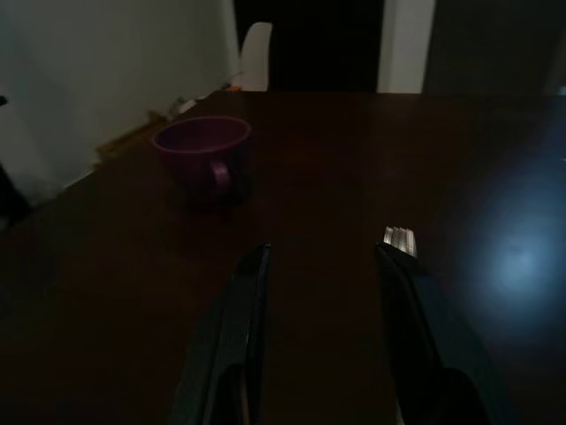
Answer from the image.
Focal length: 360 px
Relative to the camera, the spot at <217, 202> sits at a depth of 34 cm.
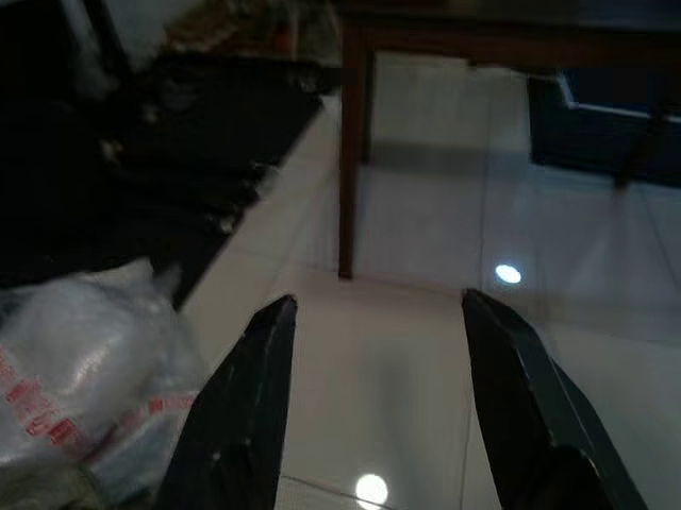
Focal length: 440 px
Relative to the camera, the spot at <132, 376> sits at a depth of 76 cm.
